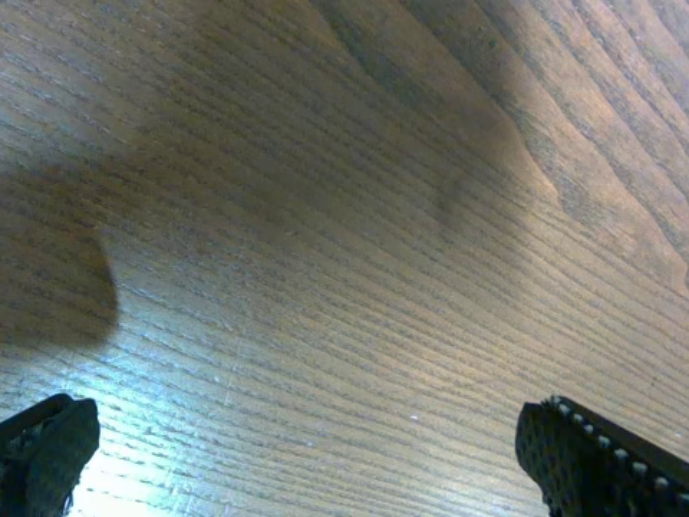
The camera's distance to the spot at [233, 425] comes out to 12.8 cm.
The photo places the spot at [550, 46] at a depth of 14.6 cm.
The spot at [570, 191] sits 16.2 cm from the camera.
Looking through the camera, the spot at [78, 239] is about 10.2 cm away.
